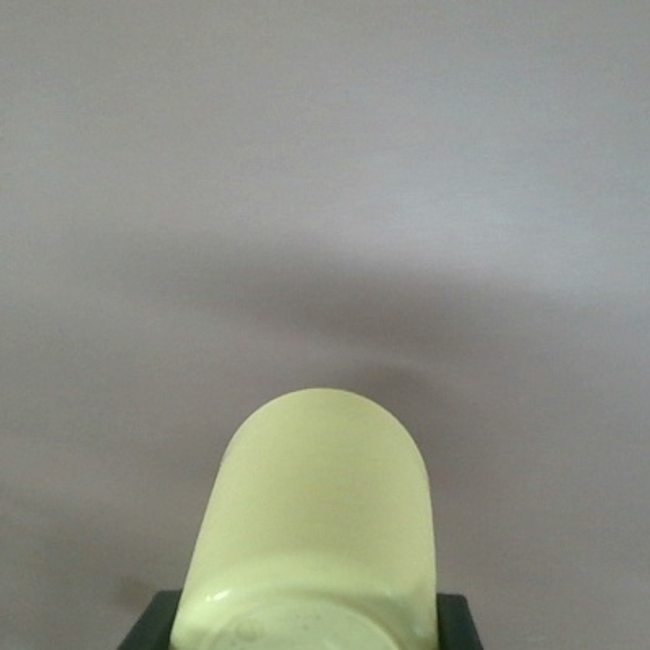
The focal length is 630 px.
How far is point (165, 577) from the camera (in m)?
0.379
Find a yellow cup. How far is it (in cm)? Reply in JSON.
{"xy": [304, 632], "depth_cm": 12.3}
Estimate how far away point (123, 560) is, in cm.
38.0
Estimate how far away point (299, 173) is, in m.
0.321
